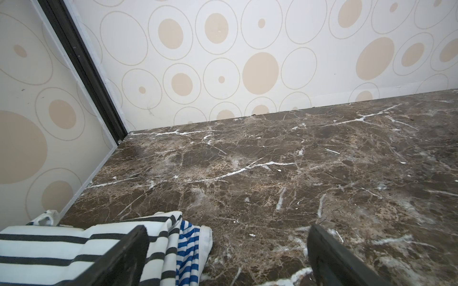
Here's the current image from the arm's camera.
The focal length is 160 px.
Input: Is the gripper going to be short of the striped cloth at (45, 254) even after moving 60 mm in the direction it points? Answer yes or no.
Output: No
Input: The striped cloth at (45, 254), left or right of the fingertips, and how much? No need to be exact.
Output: Estimate: 178 mm left.
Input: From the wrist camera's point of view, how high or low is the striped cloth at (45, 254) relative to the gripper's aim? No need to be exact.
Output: 75 mm down.
